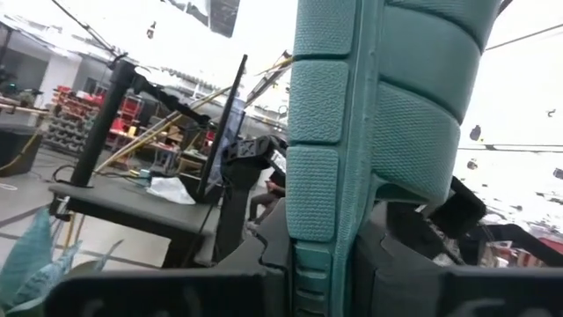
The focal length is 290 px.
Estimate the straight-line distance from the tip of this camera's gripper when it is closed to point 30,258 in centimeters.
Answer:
72.1

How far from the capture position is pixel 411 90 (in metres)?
0.081

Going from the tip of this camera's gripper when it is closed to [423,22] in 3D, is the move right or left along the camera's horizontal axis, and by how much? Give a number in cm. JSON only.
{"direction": "right", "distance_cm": 2.9}

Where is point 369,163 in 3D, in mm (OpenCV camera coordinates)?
(24, 1, 80)

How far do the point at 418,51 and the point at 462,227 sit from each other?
21.3 cm

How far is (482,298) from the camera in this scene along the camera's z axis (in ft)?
0.116

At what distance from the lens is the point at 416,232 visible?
24.4 centimetres

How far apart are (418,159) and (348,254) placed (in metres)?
0.035

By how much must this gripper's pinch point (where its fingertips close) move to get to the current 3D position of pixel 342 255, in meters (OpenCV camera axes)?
(0.006, 0.006, -0.034)

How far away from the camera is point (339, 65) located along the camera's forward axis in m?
0.077

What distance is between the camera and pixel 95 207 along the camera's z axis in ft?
2.690

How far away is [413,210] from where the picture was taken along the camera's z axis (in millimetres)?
244

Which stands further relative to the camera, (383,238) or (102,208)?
(102,208)

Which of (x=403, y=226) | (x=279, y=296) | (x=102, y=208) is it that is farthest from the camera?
(x=102, y=208)

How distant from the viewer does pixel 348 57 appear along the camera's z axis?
0.252ft

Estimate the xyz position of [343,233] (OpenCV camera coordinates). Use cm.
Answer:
(1.6, 1.9, 7.5)

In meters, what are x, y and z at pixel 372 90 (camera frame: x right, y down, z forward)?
(0.024, -0.019, 0.077)

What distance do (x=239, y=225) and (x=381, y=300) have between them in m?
0.519

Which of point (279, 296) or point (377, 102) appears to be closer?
point (279, 296)

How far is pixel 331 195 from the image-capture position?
0.077 m

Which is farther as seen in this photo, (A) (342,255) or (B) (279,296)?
(A) (342,255)

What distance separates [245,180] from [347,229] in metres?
0.480

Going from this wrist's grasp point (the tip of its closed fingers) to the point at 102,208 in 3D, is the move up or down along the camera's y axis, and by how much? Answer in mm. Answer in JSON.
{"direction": "down", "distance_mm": 117}

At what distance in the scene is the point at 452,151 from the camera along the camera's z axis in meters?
0.087

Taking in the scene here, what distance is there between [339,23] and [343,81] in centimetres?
1.6

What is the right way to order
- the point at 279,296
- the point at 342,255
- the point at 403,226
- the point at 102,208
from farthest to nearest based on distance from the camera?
1. the point at 102,208
2. the point at 403,226
3. the point at 342,255
4. the point at 279,296

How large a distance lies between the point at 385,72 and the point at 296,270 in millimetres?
60
